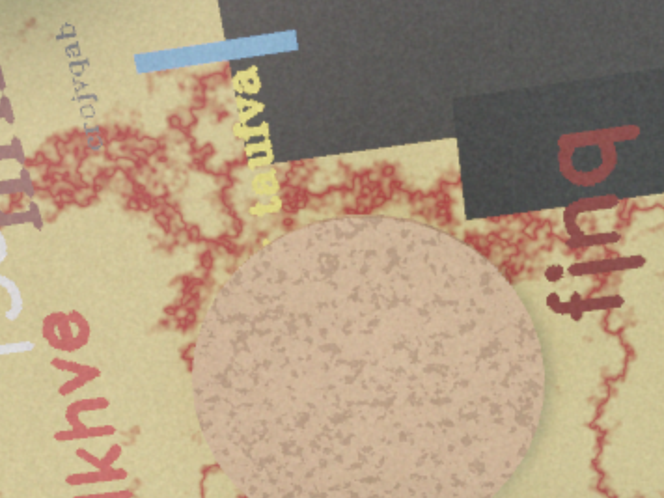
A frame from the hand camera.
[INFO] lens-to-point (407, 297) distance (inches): 6.5
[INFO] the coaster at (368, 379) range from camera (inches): 6.7
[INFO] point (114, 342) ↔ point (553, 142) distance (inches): 4.6
